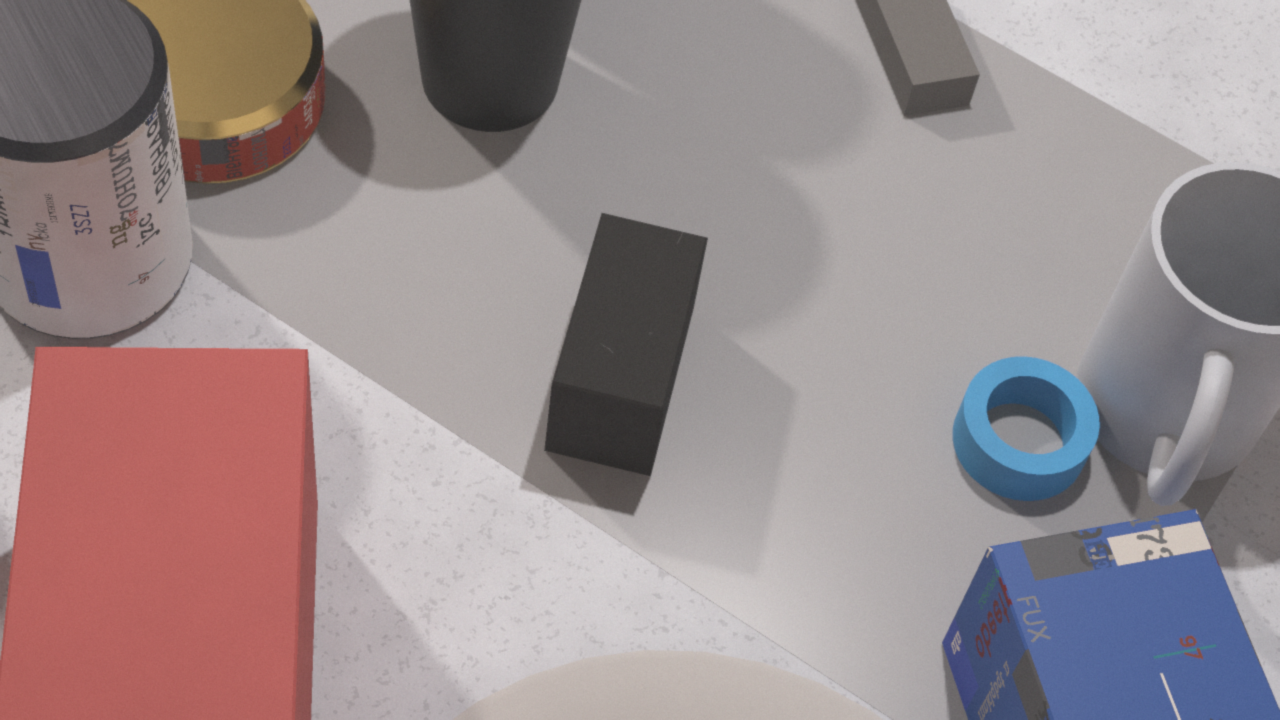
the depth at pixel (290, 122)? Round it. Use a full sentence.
The depth of pixel (290, 122) is 81 centimeters.
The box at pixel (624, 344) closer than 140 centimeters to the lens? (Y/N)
Y
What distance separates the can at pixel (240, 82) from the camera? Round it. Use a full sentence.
The estimated depth of the can at pixel (240, 82) from the camera is 80 centimeters.
